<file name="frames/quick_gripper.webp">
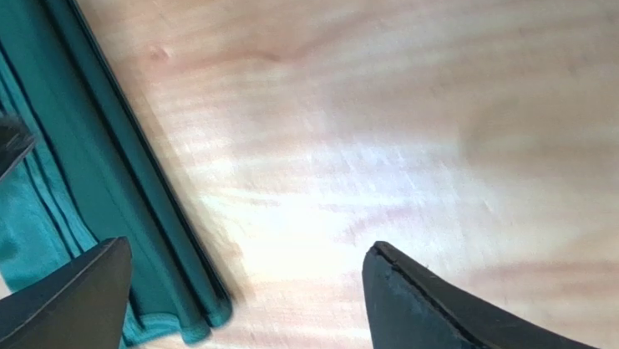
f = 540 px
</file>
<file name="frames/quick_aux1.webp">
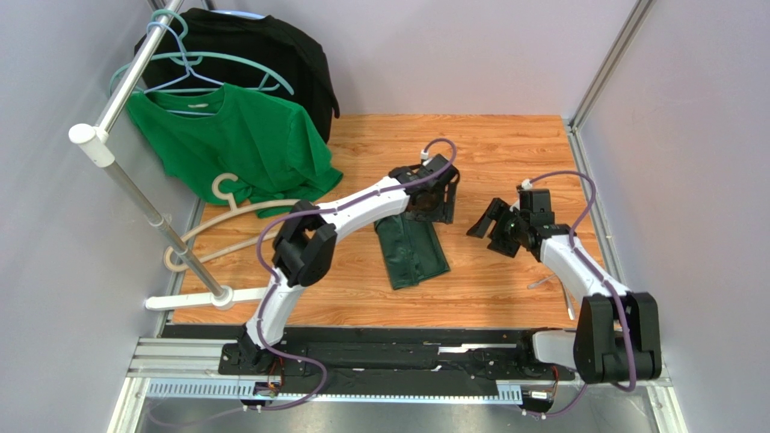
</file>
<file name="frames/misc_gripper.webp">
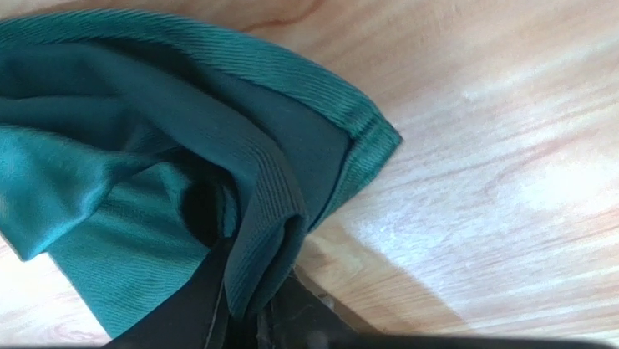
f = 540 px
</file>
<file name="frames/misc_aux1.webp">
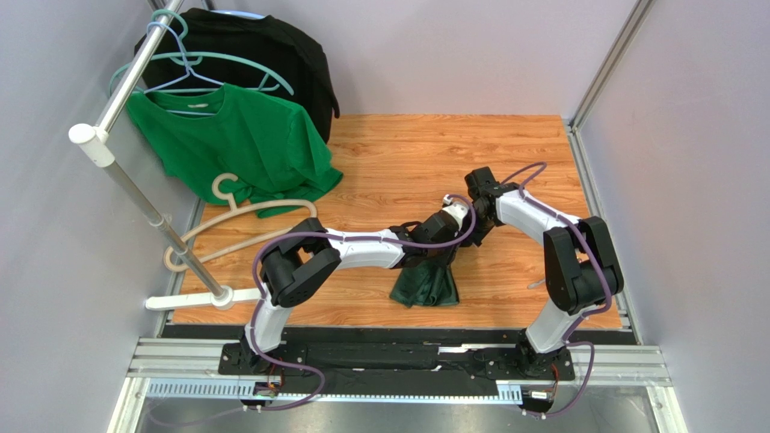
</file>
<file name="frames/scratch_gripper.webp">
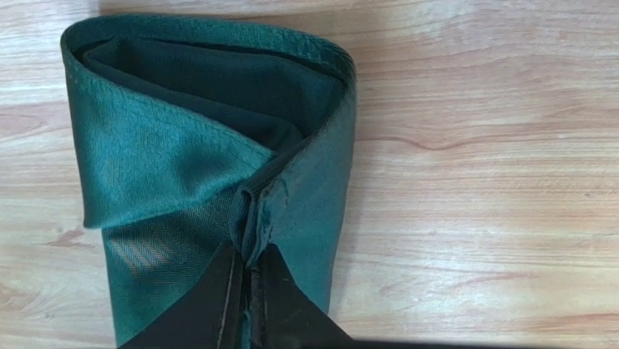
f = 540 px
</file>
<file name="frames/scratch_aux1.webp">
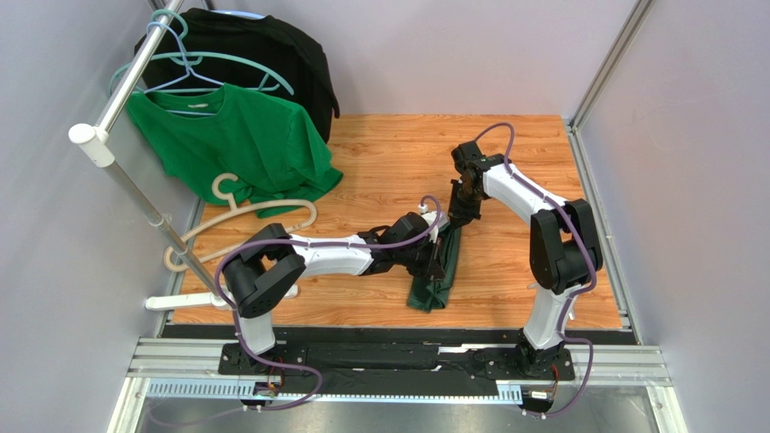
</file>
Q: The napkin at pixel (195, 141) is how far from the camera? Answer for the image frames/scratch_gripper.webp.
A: 16.8 cm
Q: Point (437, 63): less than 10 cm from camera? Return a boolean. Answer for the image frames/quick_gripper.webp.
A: false
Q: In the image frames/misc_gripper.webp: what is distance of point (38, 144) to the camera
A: 14.3 cm
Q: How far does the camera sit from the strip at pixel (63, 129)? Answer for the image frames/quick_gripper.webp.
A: 26.4 cm
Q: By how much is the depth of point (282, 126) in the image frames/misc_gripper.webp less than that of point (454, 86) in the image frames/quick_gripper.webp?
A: 5.0 cm
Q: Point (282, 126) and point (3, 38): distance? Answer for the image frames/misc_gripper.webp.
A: 8.0 cm
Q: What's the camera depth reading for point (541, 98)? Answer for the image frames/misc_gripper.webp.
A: 12.8 cm
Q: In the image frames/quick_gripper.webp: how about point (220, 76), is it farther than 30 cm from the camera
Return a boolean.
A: false
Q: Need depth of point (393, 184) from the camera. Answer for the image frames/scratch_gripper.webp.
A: 19.6 cm
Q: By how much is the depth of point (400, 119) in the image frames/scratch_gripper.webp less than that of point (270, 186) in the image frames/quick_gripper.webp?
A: 3.9 cm
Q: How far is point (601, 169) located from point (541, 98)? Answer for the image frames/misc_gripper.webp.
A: 2.7 cm
